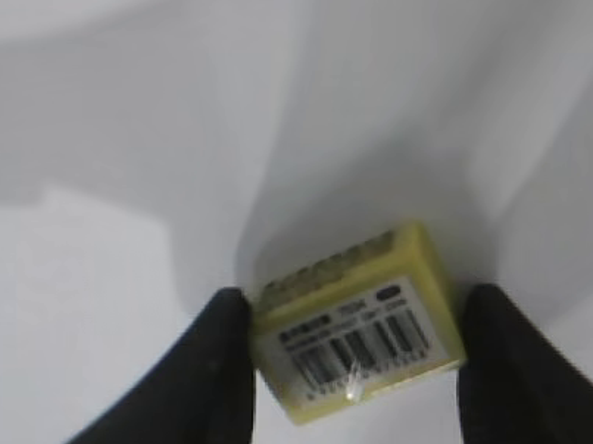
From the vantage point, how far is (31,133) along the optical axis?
0.112 metres

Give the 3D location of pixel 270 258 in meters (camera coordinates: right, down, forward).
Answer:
(-0.004, 0.006, 0.116)

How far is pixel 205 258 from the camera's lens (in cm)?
11.7

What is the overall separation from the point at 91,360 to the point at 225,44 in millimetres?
61

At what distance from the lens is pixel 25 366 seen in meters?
0.132

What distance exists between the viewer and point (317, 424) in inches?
5.08

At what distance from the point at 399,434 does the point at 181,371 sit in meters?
0.050

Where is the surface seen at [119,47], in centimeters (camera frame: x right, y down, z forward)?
(-2.5, -2.5, 10.4)

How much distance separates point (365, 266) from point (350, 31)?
3.3 cm

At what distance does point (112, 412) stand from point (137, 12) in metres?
0.053

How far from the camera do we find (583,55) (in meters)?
0.094

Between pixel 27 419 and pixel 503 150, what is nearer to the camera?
pixel 503 150

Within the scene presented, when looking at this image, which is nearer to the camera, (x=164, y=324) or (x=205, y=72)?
(x=205, y=72)

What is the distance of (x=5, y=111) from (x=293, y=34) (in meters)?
0.045

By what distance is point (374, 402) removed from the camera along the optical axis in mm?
125

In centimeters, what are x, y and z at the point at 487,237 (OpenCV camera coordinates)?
(2.9, 0.2, 10.9)

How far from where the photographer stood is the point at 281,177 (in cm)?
10.9

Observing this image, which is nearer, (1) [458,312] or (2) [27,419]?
(1) [458,312]

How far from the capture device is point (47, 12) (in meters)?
0.103

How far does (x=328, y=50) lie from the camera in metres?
0.100
